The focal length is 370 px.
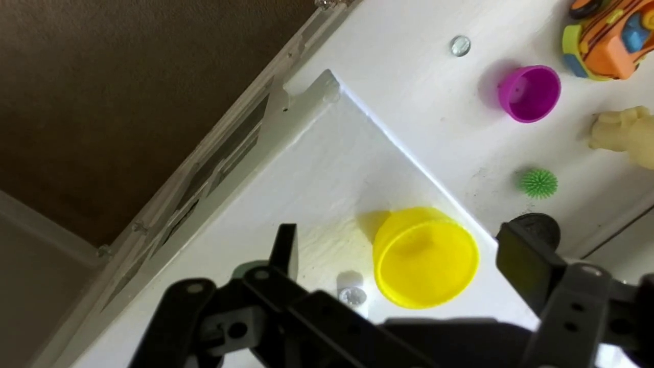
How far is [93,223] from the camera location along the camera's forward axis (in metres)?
1.47

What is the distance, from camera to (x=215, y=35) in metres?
1.23

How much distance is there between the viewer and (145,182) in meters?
1.42

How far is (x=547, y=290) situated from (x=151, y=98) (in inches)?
55.06

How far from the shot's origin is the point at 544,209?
1.650 feet

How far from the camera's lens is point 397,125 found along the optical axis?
434mm

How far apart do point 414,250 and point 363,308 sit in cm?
6.6

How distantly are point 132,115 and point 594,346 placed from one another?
1.47 m

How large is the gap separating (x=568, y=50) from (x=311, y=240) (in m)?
0.36

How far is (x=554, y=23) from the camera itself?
1.315ft

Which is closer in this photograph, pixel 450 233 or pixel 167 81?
pixel 450 233

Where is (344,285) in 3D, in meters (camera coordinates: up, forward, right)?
(-0.066, 0.250, 0.011)

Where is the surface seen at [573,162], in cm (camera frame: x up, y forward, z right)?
(3.1, 47.7, 31.2)

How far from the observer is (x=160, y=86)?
128.3cm

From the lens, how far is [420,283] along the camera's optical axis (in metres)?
0.21

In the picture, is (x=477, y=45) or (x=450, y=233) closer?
(x=450, y=233)

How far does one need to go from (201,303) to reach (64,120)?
1.52m

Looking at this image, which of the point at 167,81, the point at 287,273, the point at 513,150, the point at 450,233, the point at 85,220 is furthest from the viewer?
the point at 85,220

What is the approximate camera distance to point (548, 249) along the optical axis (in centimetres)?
13.0

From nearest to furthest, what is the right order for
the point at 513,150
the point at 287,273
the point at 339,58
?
1. the point at 287,273
2. the point at 339,58
3. the point at 513,150

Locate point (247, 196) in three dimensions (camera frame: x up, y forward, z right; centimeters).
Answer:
(-0.6, 21.5, -4.6)

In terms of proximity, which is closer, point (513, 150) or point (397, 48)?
point (397, 48)

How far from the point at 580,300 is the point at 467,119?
0.38 meters
